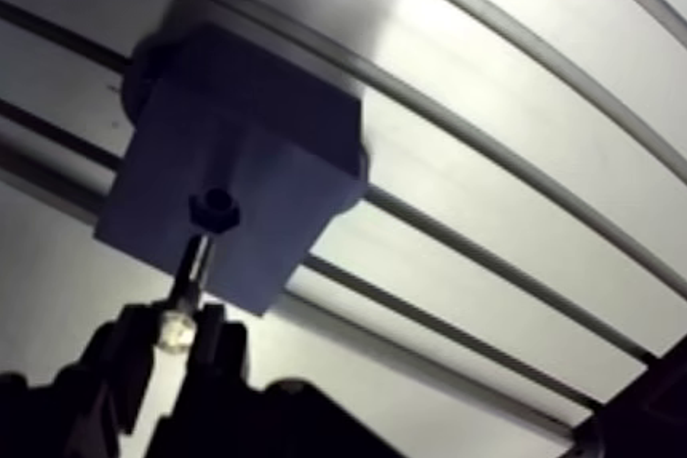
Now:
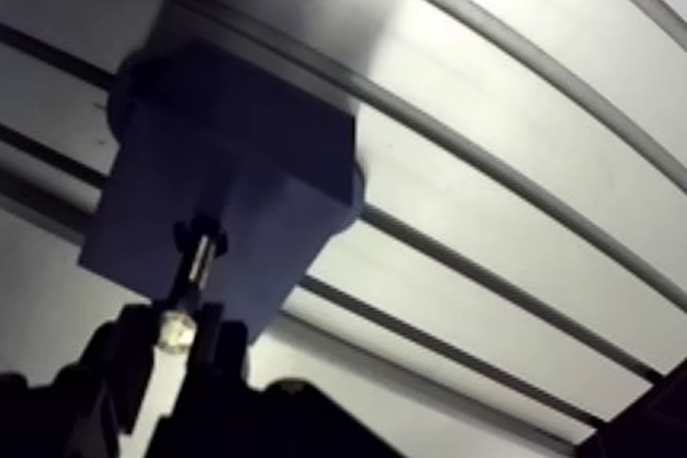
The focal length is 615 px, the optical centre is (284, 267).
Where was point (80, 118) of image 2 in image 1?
[94, 101]
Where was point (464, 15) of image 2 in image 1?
[464, 3]
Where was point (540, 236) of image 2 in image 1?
[538, 218]
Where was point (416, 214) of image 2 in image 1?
[418, 195]
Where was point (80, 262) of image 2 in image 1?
[95, 236]
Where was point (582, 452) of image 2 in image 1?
[579, 434]
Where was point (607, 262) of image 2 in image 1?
[603, 244]
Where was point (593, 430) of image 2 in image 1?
[590, 412]
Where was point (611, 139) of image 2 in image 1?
[605, 124]
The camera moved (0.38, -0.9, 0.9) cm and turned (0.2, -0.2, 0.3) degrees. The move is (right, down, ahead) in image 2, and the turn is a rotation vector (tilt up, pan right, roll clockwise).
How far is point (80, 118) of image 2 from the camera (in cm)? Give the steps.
In image 1: (94, 101)
Lens distortion: too large to triangulate
Depth ≈ 26.0 cm
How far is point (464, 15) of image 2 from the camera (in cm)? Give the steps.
In image 1: (464, 3)
Lens distortion: too large to triangulate
Depth ≈ 21.9 cm
